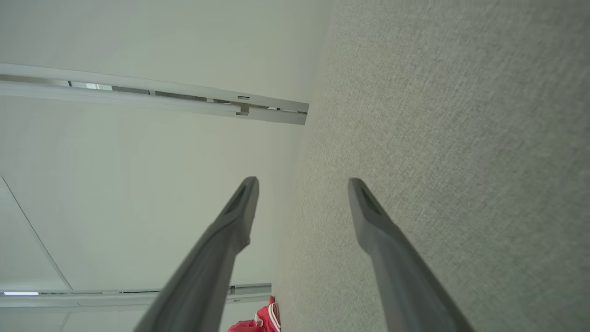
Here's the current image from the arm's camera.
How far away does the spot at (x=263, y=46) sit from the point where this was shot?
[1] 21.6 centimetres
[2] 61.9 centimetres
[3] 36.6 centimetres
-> [2]
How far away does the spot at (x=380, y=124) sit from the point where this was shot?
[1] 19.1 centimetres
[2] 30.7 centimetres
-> [1]
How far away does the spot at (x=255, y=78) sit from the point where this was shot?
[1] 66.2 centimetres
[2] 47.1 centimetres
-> [1]
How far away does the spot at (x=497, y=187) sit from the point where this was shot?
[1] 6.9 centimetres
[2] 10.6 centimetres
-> [2]
